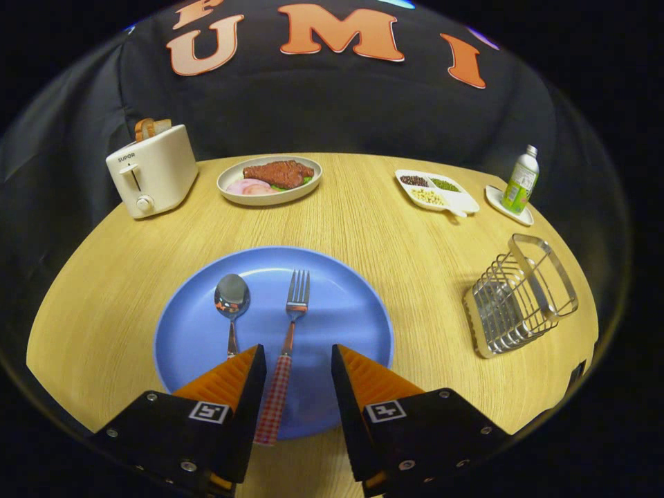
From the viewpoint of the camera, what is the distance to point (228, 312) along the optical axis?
19.3 centimetres

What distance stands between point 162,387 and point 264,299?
0.502ft

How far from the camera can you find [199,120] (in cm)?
58.1

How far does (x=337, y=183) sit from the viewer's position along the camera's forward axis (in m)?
0.44

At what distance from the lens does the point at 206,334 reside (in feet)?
0.58

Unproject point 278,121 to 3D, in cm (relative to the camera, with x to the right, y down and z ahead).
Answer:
(-15.4, -47.7, 60.9)

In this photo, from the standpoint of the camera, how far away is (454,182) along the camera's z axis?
0.44 meters

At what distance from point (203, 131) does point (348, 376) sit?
2.940 ft

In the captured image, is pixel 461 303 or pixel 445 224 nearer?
pixel 461 303

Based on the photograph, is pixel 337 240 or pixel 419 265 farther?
pixel 337 240

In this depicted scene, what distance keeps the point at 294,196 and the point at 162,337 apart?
11.83 inches

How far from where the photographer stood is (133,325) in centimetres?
17.1

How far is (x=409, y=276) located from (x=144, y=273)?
0.35 metres

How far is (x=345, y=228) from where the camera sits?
0.32 meters

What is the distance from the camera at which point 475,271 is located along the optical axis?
26.3 cm

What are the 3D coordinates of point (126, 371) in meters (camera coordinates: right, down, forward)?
(-0.208, 0.147, 0.124)

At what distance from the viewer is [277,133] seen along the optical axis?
25.11 inches

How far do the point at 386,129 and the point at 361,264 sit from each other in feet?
1.96

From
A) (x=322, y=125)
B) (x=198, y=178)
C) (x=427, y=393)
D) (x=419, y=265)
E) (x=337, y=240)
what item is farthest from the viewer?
(x=322, y=125)

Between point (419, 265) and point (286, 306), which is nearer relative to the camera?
point (286, 306)

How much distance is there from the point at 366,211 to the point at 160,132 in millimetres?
443

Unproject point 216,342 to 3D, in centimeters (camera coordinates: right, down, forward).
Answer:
(-10.3, 9.9, 17.2)

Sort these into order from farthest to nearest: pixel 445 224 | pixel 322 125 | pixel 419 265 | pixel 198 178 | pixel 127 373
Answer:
1. pixel 322 125
2. pixel 198 178
3. pixel 445 224
4. pixel 419 265
5. pixel 127 373
